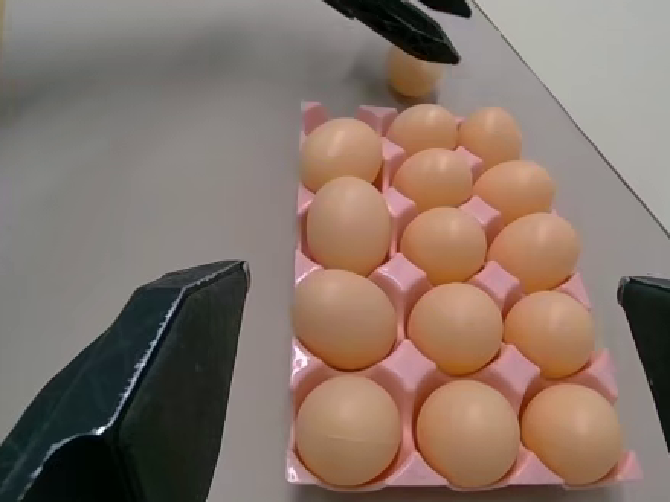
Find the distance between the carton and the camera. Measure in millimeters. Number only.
238
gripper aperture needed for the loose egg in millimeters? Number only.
37
